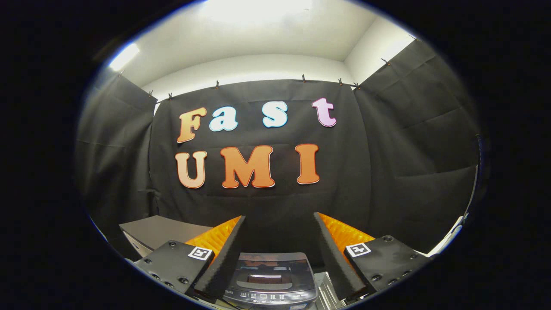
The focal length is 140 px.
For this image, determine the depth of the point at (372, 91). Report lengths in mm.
It's 911 mm away.
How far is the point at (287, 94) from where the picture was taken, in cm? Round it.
That's 107 cm.
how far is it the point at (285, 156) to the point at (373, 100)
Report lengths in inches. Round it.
Around 39 in.
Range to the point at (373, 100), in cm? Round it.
Looks like 93 cm.
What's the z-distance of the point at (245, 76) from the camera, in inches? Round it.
It's 50 in away.
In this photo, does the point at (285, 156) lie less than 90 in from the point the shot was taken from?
yes
